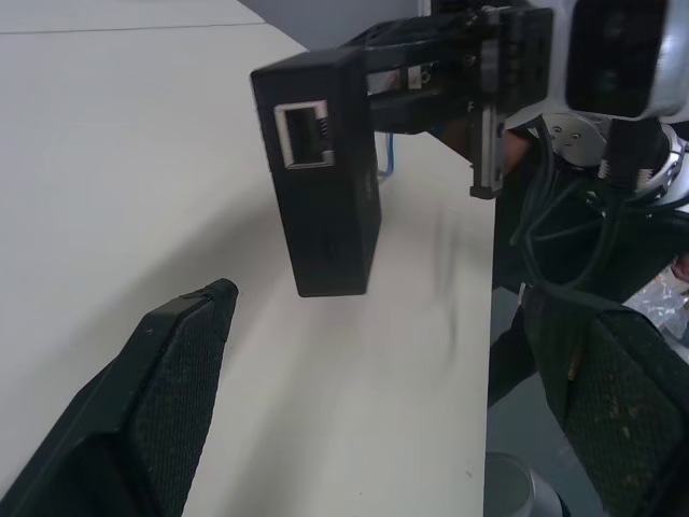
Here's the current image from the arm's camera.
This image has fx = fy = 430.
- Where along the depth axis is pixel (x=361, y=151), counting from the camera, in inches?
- It's about 4.9 inches away.
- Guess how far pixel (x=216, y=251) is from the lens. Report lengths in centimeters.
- Pixel (x=216, y=251) sits about 23.2 centimeters away.
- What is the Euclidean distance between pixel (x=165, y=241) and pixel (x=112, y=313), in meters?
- 0.053 meters or so.
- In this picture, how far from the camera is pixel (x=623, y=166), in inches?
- Estimated at 6.6 inches.
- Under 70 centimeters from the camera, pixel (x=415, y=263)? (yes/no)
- Yes.
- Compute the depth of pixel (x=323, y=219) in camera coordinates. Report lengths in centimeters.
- It's 11.9 centimeters away.
